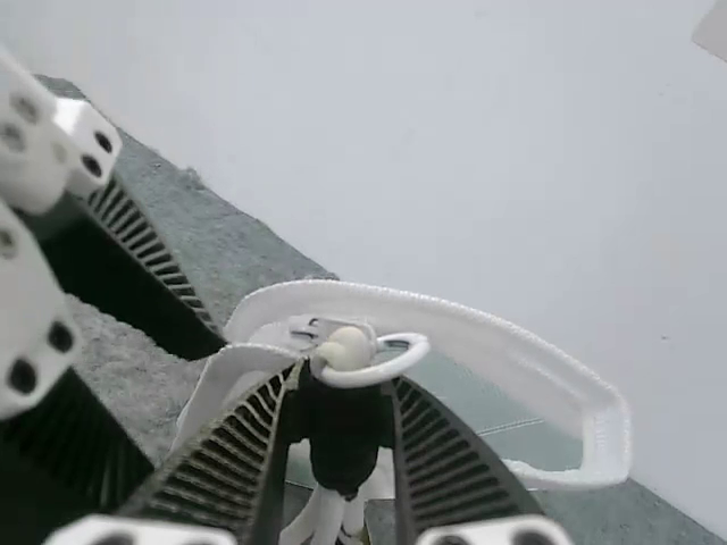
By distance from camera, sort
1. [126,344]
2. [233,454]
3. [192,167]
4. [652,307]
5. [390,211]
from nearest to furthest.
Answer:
[233,454] < [126,344] < [652,307] < [390,211] < [192,167]

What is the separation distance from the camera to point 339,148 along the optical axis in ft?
1.72

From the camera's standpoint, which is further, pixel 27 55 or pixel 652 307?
pixel 27 55

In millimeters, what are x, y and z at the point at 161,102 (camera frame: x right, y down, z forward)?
(-252, -201, 606)

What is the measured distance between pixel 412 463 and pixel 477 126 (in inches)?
16.28

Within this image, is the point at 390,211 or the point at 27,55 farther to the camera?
the point at 27,55

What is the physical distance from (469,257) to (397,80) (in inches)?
7.14

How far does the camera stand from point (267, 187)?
570mm

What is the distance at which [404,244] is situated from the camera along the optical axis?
1.691 ft

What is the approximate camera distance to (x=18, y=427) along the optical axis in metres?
0.09

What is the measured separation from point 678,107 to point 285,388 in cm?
40.3

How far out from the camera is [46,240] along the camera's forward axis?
120 mm

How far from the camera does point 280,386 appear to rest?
0.12m

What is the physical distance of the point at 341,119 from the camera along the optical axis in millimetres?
517

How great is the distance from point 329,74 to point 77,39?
363mm

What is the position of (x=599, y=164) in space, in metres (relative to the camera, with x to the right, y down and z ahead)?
(0.185, -0.090, 0.424)

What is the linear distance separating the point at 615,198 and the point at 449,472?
395 millimetres

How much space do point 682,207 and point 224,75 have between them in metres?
0.47

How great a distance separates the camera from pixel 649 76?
39.6 centimetres

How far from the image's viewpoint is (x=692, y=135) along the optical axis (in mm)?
391

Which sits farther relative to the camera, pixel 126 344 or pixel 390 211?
pixel 390 211

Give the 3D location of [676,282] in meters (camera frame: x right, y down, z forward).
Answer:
(0.244, 0.007, 0.417)

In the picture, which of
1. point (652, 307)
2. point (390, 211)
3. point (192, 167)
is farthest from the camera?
point (192, 167)
